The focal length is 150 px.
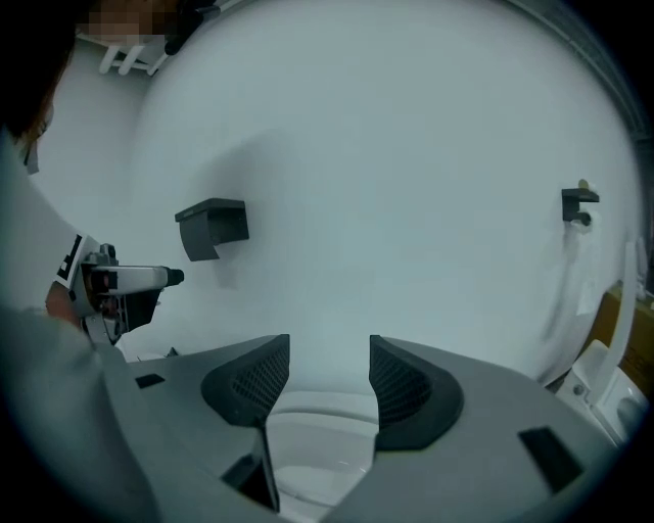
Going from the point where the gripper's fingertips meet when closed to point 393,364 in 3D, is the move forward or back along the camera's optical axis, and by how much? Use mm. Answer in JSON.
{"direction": "back", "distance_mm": 40}

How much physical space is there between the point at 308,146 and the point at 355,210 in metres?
0.181

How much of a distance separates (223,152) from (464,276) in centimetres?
69.9

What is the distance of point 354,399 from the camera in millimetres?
423

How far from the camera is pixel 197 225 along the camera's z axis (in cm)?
28.0

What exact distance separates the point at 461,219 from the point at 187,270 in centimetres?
84.3

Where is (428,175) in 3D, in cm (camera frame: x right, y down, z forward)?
(20.5, -17.5, 25.7)

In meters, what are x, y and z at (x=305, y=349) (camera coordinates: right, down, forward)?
(-0.066, 0.259, 0.410)

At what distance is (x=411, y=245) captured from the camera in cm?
29.5

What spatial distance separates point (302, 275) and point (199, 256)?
260mm

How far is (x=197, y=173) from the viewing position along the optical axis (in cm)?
36.7

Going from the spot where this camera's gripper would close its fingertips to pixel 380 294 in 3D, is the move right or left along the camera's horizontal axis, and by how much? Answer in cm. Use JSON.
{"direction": "right", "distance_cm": 12.5}

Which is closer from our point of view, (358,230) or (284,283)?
(358,230)

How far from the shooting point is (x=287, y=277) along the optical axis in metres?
0.371

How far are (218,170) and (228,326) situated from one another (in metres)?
0.509

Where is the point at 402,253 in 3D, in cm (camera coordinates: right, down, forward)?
(15.5, -1.5, 30.3)

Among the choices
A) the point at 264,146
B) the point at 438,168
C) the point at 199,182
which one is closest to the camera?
the point at 438,168

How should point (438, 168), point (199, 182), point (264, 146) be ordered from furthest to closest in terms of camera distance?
point (199, 182) > point (264, 146) > point (438, 168)

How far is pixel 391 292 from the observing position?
325mm

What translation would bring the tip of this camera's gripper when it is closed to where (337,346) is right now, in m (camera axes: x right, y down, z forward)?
(0.034, 0.180, 0.279)

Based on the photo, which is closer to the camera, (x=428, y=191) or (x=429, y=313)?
(x=428, y=191)

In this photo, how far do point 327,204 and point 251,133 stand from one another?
0.291m

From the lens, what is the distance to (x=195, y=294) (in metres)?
0.478

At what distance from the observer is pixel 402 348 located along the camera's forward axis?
0.072 m

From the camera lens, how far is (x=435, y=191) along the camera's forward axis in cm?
26.1

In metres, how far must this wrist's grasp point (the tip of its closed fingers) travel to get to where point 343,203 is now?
0.267
